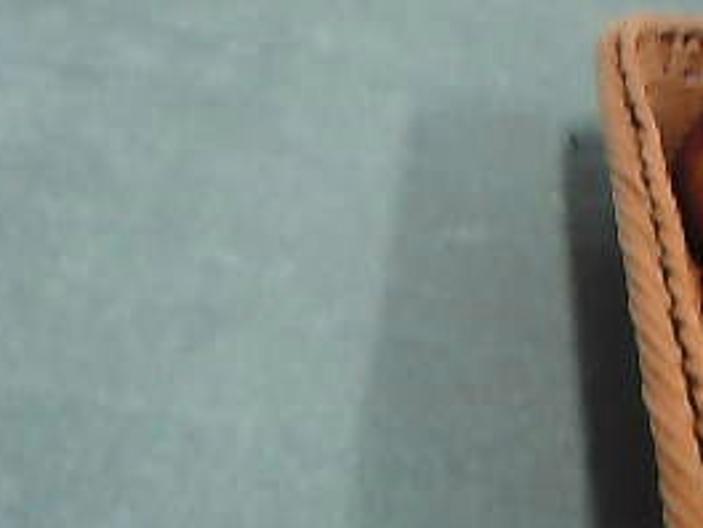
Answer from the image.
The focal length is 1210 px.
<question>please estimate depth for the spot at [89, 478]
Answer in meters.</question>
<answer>0.281 meters</answer>
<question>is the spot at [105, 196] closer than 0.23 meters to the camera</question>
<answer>Nope</answer>
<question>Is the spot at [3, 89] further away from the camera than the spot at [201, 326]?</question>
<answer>Yep</answer>
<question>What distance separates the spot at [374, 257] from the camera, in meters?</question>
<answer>0.375 meters</answer>
